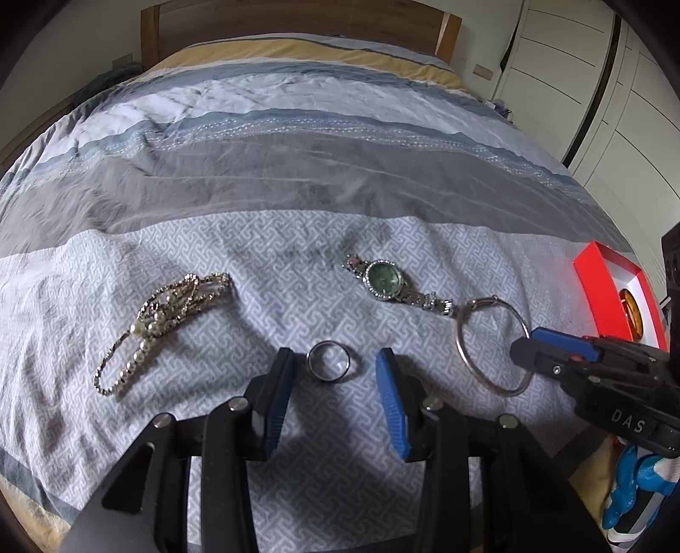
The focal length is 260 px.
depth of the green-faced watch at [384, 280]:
14.3 cm
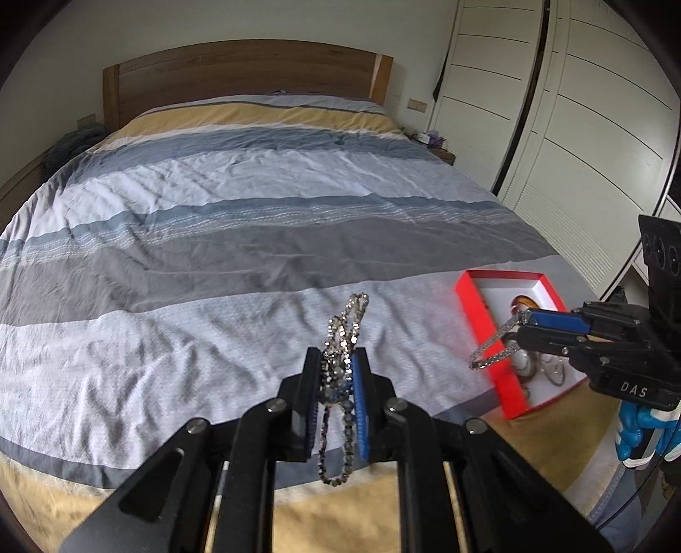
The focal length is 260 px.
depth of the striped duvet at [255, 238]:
36.4 cm
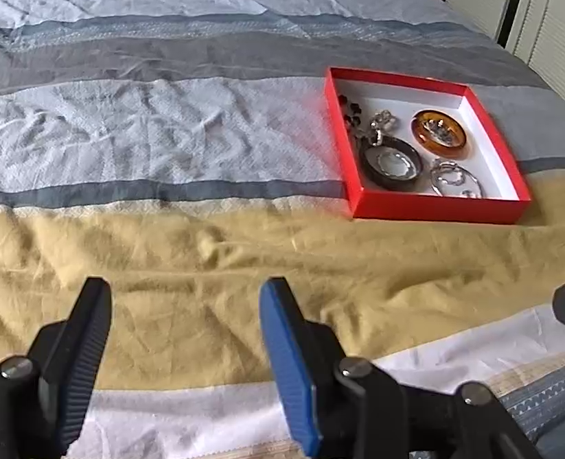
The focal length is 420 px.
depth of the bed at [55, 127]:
39.2 cm
